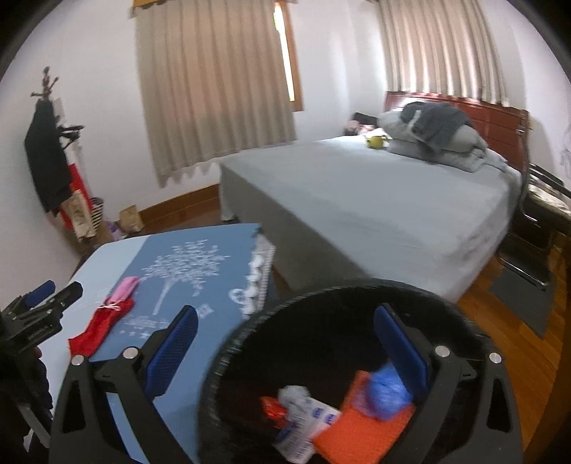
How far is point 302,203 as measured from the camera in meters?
0.736

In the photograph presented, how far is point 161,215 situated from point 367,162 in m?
2.012

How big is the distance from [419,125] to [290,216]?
3.165ft

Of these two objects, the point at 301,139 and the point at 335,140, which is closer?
the point at 335,140

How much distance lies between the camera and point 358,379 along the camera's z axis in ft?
0.877

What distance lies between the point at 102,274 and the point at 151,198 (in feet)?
6.112

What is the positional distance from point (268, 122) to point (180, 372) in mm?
2338

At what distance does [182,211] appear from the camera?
2.112 metres

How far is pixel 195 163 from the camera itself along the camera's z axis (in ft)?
6.551

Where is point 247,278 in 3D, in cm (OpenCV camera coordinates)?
(-6.9, 6.1, 37.9)

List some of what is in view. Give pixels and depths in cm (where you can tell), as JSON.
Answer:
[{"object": "black bin", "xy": [321, 321], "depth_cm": 28.7}, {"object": "white wrapper", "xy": [307, 418], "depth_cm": 22.5}, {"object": "orange packet", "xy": [357, 428]}, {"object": "crumpled blue wrapper", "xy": [387, 393], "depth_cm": 21.7}, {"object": "small red scrap", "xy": [273, 409], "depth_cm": 25.4}, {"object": "grey bed", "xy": [357, 200], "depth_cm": 66.3}]

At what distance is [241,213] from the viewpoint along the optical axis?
4.828 ft

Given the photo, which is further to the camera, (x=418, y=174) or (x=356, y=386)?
(x=418, y=174)

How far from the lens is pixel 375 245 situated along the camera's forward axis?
0.480 metres

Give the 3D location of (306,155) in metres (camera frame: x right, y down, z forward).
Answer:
(0.131, -0.580, 1.356)

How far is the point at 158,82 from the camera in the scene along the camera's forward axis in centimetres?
136.7

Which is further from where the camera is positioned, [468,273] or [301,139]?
[301,139]

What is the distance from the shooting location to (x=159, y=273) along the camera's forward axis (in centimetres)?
39.6
